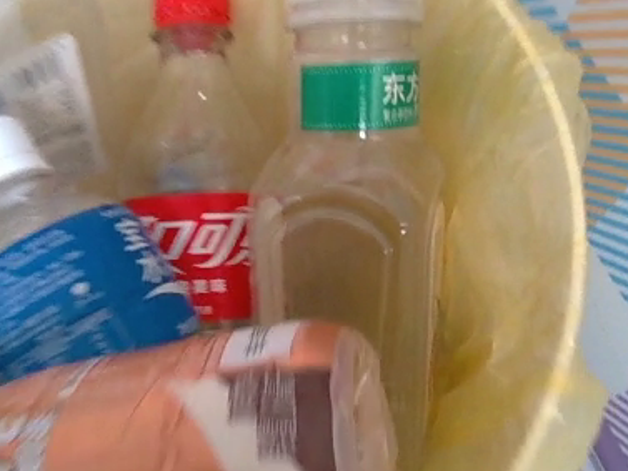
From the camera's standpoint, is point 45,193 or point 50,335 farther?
point 45,193

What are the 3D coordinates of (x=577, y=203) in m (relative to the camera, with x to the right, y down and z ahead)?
(0.060, -0.007, 0.157)

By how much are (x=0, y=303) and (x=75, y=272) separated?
0.022 metres

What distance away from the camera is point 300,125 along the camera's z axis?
20.6cm

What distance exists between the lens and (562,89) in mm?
174

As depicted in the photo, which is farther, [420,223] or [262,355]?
[420,223]

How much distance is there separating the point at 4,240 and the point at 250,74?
0.443ft

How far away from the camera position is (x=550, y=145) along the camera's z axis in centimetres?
16.9

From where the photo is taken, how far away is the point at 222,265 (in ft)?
0.758

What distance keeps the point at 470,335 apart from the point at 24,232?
132 millimetres

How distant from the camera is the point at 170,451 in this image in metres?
0.109

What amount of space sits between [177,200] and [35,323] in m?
0.078

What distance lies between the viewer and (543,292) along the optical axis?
0.160m

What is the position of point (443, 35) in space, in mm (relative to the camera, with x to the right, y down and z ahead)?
(38, -59, 202)

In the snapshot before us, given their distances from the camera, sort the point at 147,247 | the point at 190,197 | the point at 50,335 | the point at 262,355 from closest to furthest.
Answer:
1. the point at 262,355
2. the point at 50,335
3. the point at 147,247
4. the point at 190,197

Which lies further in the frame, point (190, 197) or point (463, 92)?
point (190, 197)

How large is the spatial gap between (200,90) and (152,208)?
0.054 m

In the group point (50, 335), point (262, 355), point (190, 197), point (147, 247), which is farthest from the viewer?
point (190, 197)

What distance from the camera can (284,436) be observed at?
0.351 ft

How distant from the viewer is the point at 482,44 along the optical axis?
19.1cm

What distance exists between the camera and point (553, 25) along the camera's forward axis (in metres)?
0.379

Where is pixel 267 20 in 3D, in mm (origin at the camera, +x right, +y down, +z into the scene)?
(-19, -85, 265)

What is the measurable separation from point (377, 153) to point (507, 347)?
6.7cm
